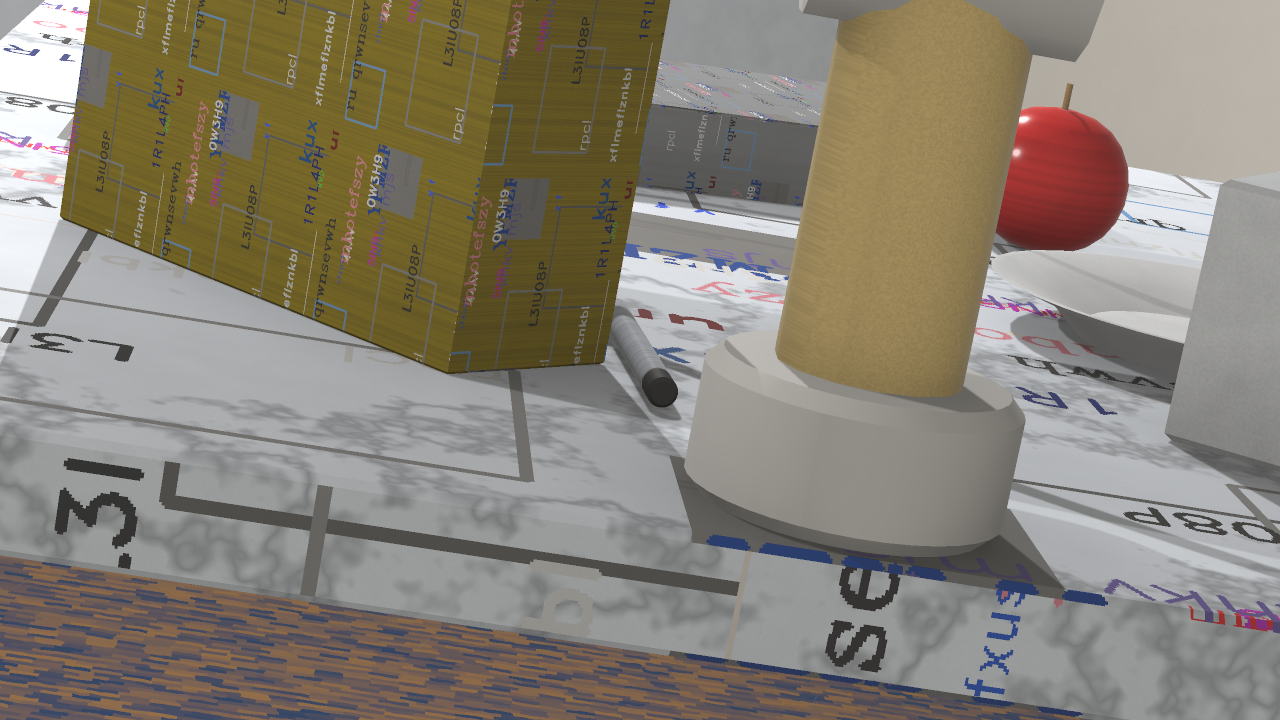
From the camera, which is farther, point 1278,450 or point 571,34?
point 1278,450

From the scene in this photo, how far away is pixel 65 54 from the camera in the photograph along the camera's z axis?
120.3 cm

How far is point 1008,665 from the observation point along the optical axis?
68.7 cm

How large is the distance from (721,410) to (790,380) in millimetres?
20

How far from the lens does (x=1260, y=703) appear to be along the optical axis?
69.3 cm

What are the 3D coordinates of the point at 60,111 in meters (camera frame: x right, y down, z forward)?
(-0.208, -0.089, 1.069)

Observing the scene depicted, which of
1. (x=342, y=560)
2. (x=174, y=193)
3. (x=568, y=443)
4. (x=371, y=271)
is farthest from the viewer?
(x=174, y=193)

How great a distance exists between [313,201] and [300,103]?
0.089 ft

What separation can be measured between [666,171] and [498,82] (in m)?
0.379

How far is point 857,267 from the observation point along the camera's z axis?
2.248 feet

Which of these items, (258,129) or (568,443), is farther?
(258,129)

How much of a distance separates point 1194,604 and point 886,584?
0.074m

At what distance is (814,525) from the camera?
0.681 meters

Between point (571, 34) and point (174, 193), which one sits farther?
point (174, 193)

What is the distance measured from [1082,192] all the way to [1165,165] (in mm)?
3241

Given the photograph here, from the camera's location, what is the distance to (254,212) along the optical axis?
82.8cm

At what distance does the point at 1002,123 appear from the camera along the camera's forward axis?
2.245 ft

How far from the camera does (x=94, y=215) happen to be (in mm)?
875

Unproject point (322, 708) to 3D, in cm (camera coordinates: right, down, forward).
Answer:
(-29.2, 32.0, 274.2)

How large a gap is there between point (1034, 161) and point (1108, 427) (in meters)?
0.280

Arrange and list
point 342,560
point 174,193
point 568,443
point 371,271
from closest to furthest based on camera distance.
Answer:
point 342,560 → point 568,443 → point 371,271 → point 174,193

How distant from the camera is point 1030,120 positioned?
3.740 feet

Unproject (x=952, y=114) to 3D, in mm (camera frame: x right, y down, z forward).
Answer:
(71, -56, 676)
